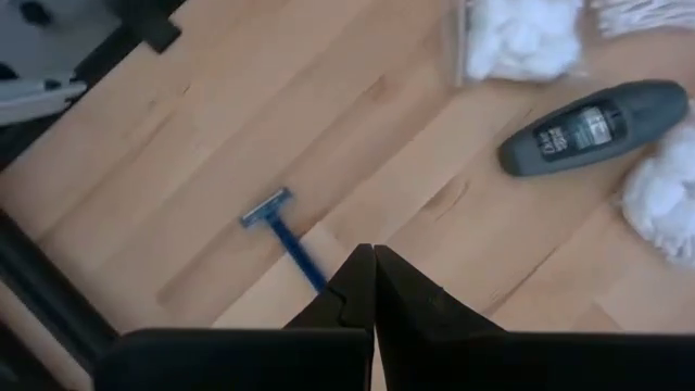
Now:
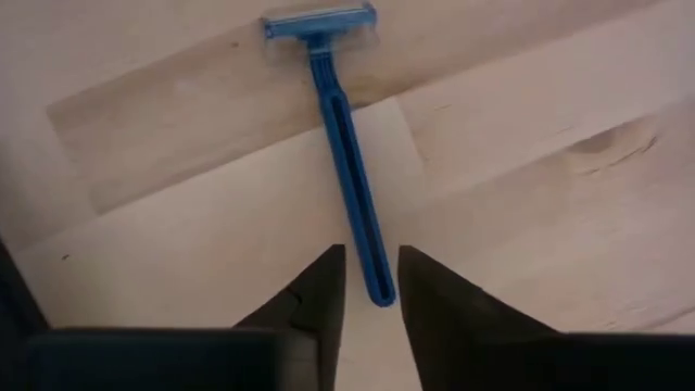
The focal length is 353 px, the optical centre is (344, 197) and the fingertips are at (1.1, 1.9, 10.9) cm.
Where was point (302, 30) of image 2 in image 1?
[260, 216]
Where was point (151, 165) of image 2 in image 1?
[210, 305]
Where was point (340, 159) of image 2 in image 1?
[300, 263]
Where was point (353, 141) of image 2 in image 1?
[304, 253]
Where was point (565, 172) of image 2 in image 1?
[425, 222]
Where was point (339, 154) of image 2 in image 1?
[299, 261]
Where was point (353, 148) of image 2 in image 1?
[305, 257]
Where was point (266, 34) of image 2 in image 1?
[243, 224]
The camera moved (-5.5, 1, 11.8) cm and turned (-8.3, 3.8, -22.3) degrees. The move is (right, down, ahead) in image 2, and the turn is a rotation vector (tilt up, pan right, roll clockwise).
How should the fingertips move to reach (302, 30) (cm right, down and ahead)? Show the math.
Same point in image 1: (260, 216)
Lens distortion: small
Without the rotation = (260, 216) rotated by (8.3, -3.8, 22.3) degrees = (243, 127)
Shift in y = 127 - 30 = 97 px
Pixels from centre = 127 - 197 = -70 px
Depth = (focal length * move down - pixels from centre * move ahead) / shift = (353 * 1 - (-70) * 11.8) / 97 = (353 - (-826)) / 97 = 1179 / 97 = 12.2 cm
Right of the camera = (x - centre x) * depth / focal length = (302 - 344) * 12.2 / 353 = -1.5 cm
Down from the camera = (y - centre y) * depth / focal length = (30 - 197) * 12.2 / 353 = -5.8 cm
Offset = (right, down, depth) - fingertips = (-1.5, -5.8, 12.2) - (1.1, 1.9, 10.9) = (-2.6, -7.7, 1.3) cm
Would the fingertips close on that exact spot? no
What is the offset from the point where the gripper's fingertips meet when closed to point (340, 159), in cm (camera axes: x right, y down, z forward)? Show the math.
Same point in image 1: (300, 263)
Lens distortion: small
Without the rotation = (300, 263) rotated by (8.3, -3.8, 22.3) degrees = (265, 187)
Shift in x = 265 - 340 = -75 px
Pixels from centre = 265 - 344 = -79 px
Depth = (focal length * move right - pixels from centre * move ahead) / shift = (353 * (-5.5) - (-79) * 11.8) / (-75) = (-1941.5 - (-932.2)) / (-75) = -1009.3 / (-75) = 13.5 cm
Right of the camera = (x - centre x) * depth / focal length = (340 - 344) * 13.5 / 353 = -0.2 cm
Down from the camera = (y - centre y) * depth / focal length = (159 - 197) * 13.5 / 353 = -1.5 cm
Offset = (right, down, depth) - fingertips = (-0.2, -1.5, 13.5) - (1.1, 1.9, 10.9) = (-1.3, -3.4, 2.6) cm
Would the fingertips close on that exact spot? no
